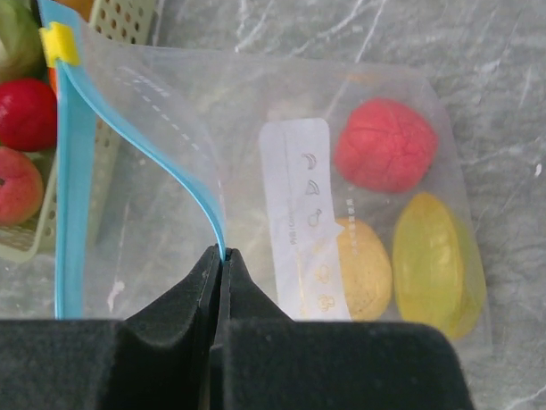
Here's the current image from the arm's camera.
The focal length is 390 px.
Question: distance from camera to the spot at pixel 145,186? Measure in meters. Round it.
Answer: 0.37 meters

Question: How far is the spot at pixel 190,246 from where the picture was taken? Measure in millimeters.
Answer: 354 millimeters

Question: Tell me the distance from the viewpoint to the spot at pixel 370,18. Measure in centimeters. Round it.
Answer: 33 centimeters

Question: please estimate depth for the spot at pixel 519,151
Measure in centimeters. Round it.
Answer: 29 centimeters

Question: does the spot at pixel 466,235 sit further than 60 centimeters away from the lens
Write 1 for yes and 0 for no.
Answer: 0

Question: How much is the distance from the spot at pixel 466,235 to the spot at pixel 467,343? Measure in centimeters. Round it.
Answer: 8 centimeters

